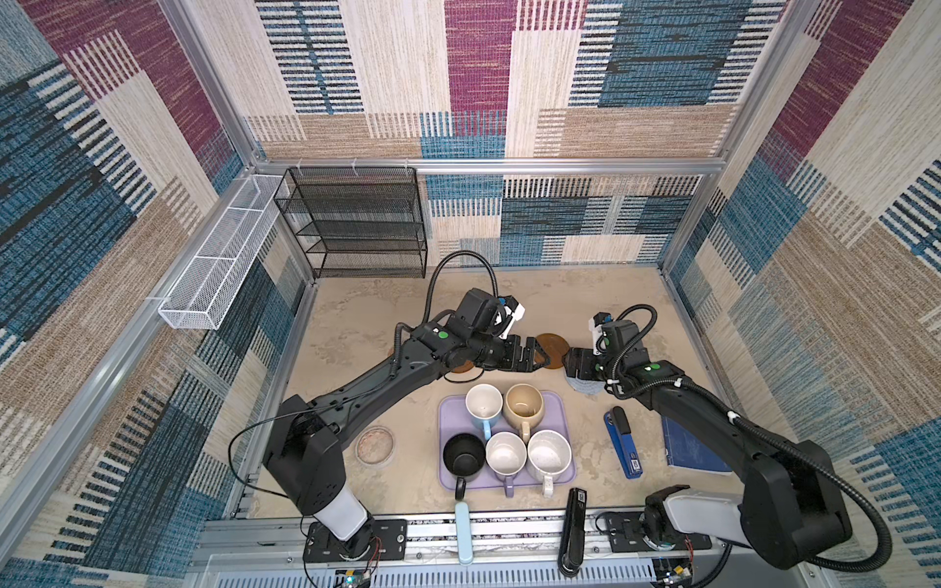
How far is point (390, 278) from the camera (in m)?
1.216
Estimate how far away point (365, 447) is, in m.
0.869
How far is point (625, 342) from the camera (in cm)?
66.9
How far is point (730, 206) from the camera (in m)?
0.953
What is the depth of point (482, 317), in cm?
62.9
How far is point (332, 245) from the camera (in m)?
1.154
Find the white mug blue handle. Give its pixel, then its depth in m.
(483, 403), 0.911 m
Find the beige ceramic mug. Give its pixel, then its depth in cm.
(523, 406), 91.4 cm
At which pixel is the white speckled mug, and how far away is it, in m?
(549, 451), 0.844 m
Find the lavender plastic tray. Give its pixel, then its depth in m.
(455, 417), 0.903 m
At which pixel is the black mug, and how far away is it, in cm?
(464, 453), 84.1 cm
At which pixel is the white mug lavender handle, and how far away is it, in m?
(506, 453), 0.837 m
